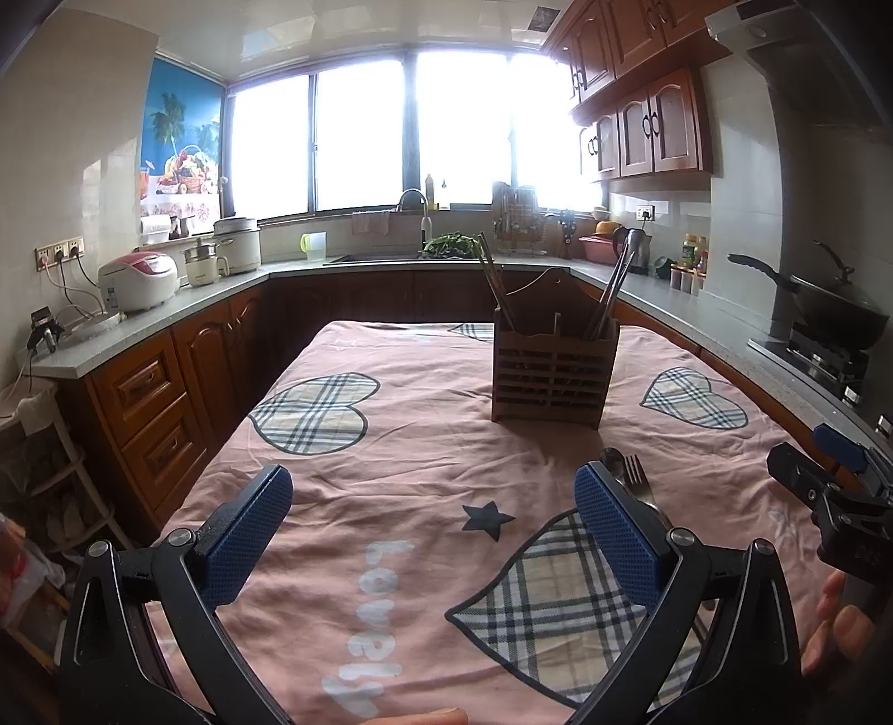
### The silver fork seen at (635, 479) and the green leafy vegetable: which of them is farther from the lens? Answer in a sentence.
Comparing how far the silver fork seen at (635, 479) and the green leafy vegetable are from the camera, the farther is the green leafy vegetable.

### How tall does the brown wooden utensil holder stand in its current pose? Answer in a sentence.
The brown wooden utensil holder stands 10.3 centimeters high.

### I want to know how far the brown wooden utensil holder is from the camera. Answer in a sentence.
The brown wooden utensil holder is at a depth of 39.3 centimeters.

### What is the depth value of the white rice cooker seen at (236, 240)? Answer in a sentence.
The distance from the camera to the white rice cooker seen at (236, 240) comes out to 147.3 centimeters.

